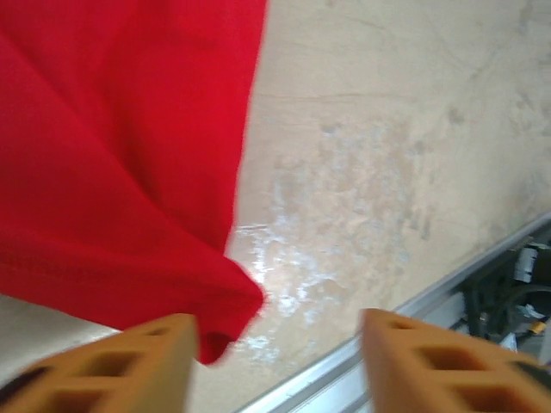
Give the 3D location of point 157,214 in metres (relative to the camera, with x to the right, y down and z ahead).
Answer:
(-0.049, 0.004, 0.143)

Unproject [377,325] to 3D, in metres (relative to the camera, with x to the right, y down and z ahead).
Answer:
(0.025, 0.029, 0.079)

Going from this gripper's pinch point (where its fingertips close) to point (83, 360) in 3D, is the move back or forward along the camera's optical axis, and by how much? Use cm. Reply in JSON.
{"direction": "back", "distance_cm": 2.6}

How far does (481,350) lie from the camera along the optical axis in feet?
0.220

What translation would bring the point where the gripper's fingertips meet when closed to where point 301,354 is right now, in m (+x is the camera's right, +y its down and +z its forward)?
(0.016, 0.052, 0.099)

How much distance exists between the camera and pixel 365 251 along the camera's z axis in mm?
219

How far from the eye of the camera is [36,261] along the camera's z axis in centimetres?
12.2

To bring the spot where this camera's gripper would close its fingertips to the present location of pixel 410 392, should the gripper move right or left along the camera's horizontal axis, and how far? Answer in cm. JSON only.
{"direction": "right", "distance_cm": 2.5}

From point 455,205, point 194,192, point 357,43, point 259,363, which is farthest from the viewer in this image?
point 455,205

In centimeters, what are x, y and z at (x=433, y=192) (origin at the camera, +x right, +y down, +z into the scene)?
(12.5, -0.9, 25.9)

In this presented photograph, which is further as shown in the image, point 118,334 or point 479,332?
point 479,332

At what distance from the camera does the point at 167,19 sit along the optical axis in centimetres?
14.7

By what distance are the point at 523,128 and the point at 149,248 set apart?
1.244 feet

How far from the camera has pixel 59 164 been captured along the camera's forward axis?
12.5 centimetres

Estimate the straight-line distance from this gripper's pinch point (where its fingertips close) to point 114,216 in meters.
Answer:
0.082

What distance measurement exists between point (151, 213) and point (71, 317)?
0.169ft

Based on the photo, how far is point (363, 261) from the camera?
0.219m

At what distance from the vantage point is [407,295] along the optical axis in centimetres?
24.2

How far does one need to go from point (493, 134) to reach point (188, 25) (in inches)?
11.37

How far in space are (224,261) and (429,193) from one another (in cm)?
17.9

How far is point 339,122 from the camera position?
20.8 cm

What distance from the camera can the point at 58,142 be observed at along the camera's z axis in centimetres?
12.5

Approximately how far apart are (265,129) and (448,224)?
0.180 m

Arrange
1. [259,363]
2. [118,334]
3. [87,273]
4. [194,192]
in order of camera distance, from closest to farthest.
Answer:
[118,334]
[87,273]
[194,192]
[259,363]

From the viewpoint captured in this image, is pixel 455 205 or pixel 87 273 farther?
pixel 455 205

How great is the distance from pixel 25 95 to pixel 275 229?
0.405 ft

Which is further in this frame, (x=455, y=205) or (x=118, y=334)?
(x=455, y=205)
